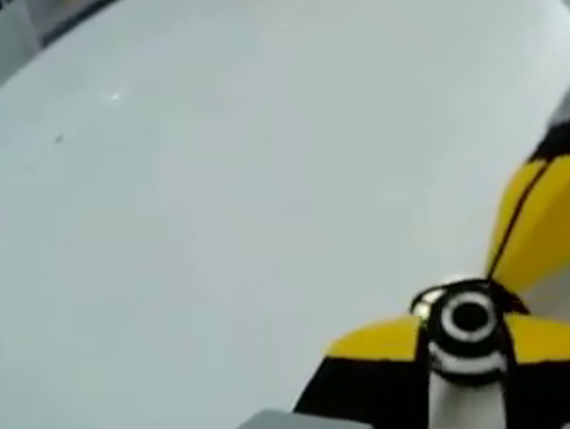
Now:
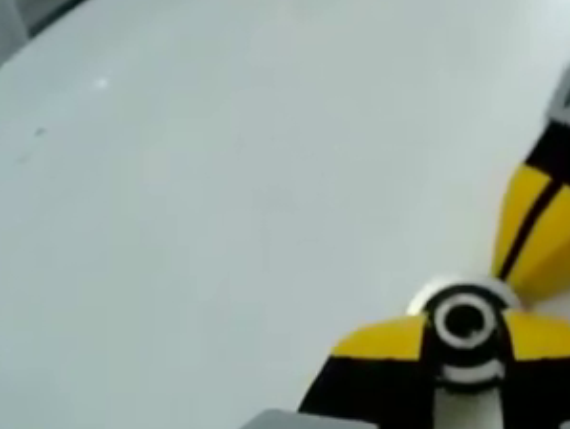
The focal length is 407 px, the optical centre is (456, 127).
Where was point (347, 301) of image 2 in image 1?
[356, 295]
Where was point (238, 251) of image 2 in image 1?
[254, 250]
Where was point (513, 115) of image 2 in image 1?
[515, 125]
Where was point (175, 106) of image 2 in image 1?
[191, 115]
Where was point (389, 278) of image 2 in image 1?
[396, 274]
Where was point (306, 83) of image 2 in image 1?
[319, 95]
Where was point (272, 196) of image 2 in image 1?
[287, 199]
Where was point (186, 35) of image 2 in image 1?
[201, 47]
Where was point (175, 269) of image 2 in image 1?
[193, 266]
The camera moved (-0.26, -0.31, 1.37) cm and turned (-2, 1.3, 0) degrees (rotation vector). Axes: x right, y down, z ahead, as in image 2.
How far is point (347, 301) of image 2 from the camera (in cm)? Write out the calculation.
In image 1: (356, 295)
Lens distortion: too large to triangulate
Depth ≈ 14.8 cm
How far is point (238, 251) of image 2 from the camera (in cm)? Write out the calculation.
In image 1: (254, 250)
Lens distortion: too large to triangulate
Depth ≈ 16.4 cm
